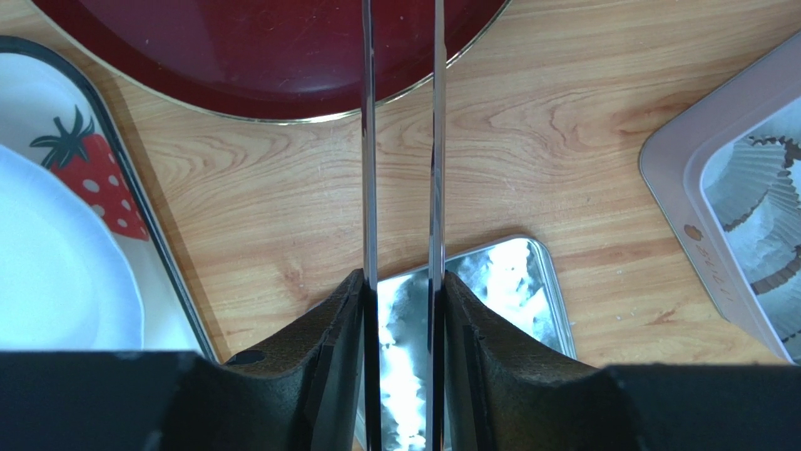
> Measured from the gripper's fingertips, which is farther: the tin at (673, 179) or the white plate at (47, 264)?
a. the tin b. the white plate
b. the white plate
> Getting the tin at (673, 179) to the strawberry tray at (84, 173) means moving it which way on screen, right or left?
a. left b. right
a. left
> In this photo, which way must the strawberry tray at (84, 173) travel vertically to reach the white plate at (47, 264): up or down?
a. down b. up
a. down
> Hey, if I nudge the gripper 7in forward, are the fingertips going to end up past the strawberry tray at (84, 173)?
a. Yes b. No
a. Yes
